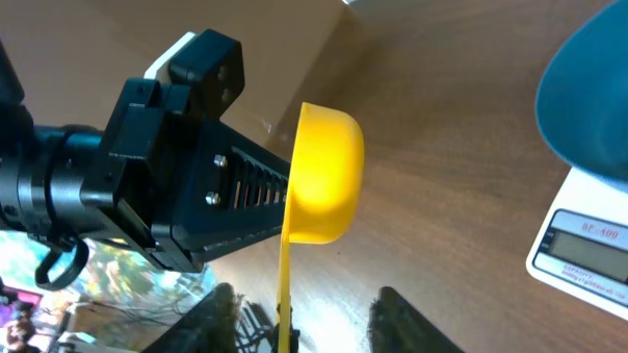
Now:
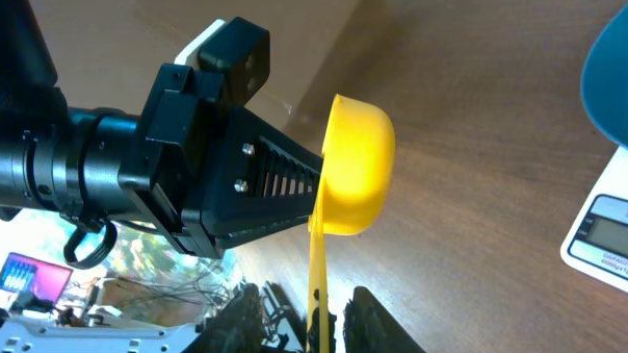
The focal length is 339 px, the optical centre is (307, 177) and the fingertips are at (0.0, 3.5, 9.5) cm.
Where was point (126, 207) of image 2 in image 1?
[97, 225]
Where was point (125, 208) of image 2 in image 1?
[97, 226]
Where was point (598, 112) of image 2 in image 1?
[551, 134]
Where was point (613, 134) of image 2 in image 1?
[566, 155]
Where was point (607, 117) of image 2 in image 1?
[560, 138]
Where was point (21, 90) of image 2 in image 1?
out of view
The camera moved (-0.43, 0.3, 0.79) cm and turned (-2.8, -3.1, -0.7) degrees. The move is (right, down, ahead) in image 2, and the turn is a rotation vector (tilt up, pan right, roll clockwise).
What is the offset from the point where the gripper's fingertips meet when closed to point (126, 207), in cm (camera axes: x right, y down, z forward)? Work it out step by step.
Same point in image 1: (97, 225)
Lens distortion: small
With the camera's turn undone = (97, 225) rotated by (2.8, 3.1, 0.7) degrees = (122, 205)
Shift in x = 122 - 126 = -4 px, too small to triangulate
Depth ~ 16.3 cm
Right of the camera = (x - centre x) * depth / focal length = (126 - 307) * 16.3 / 339 = -8.7 cm
Down from the camera = (y - centre y) * depth / focal length = (207 - 177) * 16.3 / 339 = 1.4 cm
Offset = (right, down, depth) - fingertips = (-8.7, 1.4, 16.3) - (0.0, 3.5, 9.5) = (-8.7, -2.1, 6.8) cm
Between the fingers? no
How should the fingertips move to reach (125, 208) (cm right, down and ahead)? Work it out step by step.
Same point in image 1: (97, 226)
Lens distortion: small
With the camera's turn undone = (97, 226) rotated by (2.8, 3.1, 0.7) degrees = (122, 206)
Shift in x = 122 - 125 = -3 px, too small to triangulate
Depth ~ 16.3 cm
Right of the camera = (x - centre x) * depth / focal length = (125 - 307) * 16.3 / 339 = -8.8 cm
Down from the camera = (y - centre y) * depth / focal length = (208 - 177) * 16.3 / 339 = 1.5 cm
Offset = (right, down, depth) - fingertips = (-8.8, 1.5, 16.3) - (0.0, 3.5, 9.5) = (-8.8, -2.0, 6.8) cm
Between the fingers? no
